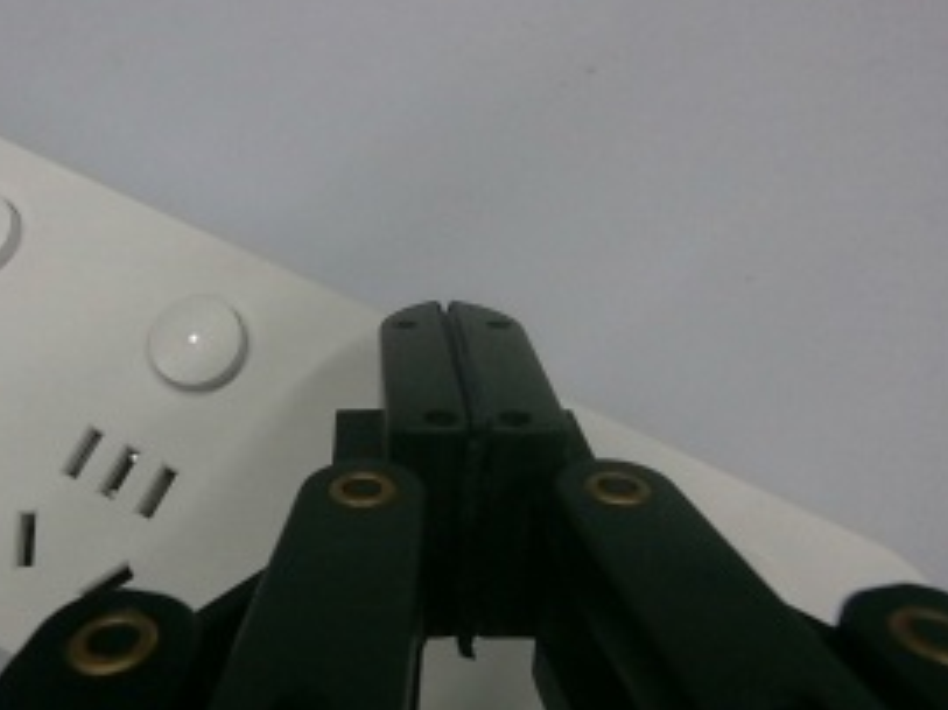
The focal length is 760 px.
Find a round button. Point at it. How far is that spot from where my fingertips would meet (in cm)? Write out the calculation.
Where the fingertips would meet: at (463, 423), depth ≈ 11.2 cm
Round button: at (197, 334), depth ≈ 11.5 cm
Forward = object depth − fingertip depth = 11.5 − 11.2 = 0.3 cm
Right of the fingertips ≈ -4.0 cm
Down from the fingertips ≈ -1.3 cm
Distance = √(forward² + right² + down²) = √(0.3² + (-4.0)² + (-1.3)²) = 4.2 cm
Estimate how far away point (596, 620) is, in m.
0.068
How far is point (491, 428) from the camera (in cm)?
8.2
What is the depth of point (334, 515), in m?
0.073
